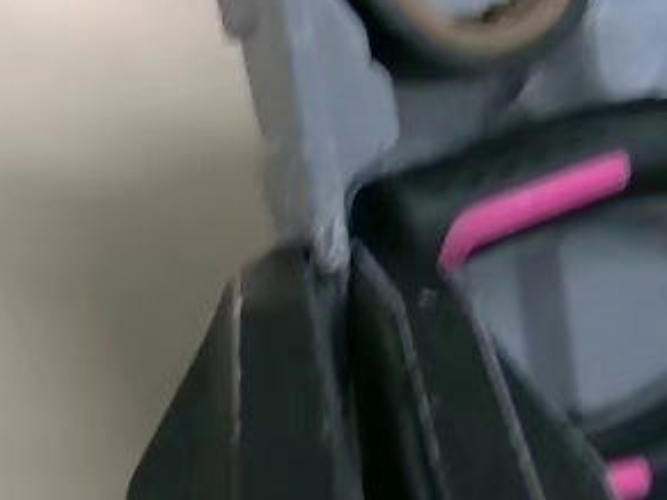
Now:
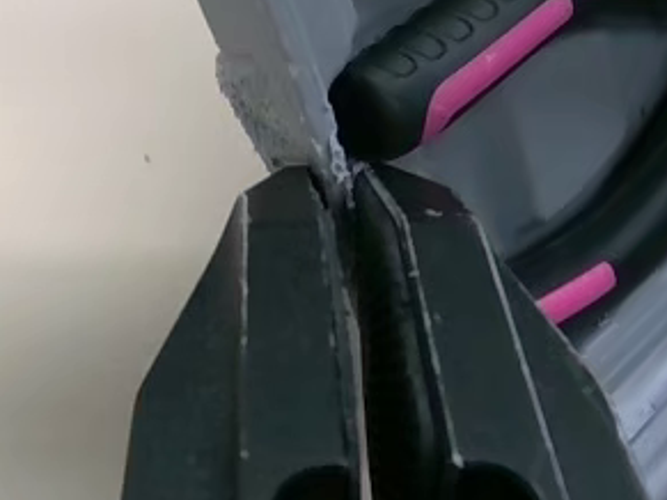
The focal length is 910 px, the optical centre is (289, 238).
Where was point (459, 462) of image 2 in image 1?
on the gripper
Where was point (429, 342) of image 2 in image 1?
on the gripper
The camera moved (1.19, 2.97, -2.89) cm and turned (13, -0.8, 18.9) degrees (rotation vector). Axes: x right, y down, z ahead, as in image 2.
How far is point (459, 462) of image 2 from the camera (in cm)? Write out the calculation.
Match in image 1: it moves with the camera, so can't triangulate
Estimated depth ≈ 5.9 cm
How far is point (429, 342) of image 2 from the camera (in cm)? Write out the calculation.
Match in image 1: it moves with the camera, so can't triangulate
Estimated depth ≈ 6.6 cm
